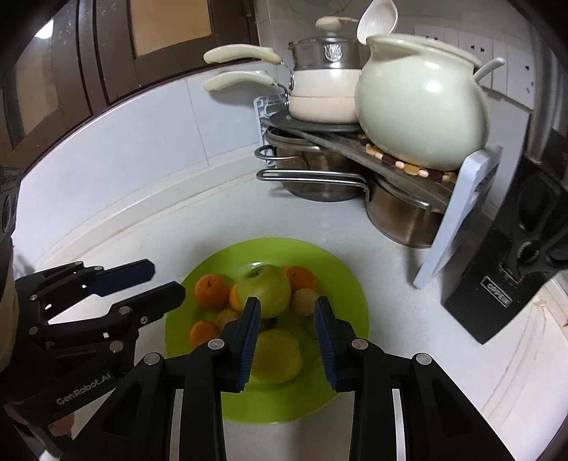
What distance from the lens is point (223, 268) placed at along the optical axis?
27.0cm

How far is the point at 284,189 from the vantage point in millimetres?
413

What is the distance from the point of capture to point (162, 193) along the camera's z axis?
0.39 meters

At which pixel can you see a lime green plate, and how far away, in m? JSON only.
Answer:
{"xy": [340, 280], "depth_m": 0.235}

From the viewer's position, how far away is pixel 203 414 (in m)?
0.04

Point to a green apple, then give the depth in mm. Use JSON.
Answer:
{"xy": [264, 290], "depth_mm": 179}

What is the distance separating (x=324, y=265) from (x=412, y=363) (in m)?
0.19

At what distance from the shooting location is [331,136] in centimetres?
26.0

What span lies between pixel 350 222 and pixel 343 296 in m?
0.14

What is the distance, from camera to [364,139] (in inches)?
9.25

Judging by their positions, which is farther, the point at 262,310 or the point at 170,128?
the point at 170,128

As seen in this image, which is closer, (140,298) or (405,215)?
(140,298)

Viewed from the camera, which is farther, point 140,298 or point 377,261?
point 377,261

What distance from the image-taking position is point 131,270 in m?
0.14

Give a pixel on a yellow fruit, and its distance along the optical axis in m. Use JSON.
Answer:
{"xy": [276, 354], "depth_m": 0.155}

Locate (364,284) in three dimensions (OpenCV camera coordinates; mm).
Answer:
(92, 49, 247)

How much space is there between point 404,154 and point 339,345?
183 millimetres

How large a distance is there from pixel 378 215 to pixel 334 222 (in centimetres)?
7.0

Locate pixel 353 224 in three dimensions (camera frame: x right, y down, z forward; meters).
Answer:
(0.101, -0.030, 0.325)

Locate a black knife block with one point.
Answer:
[503,269]

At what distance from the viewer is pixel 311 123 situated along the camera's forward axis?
0.948 ft
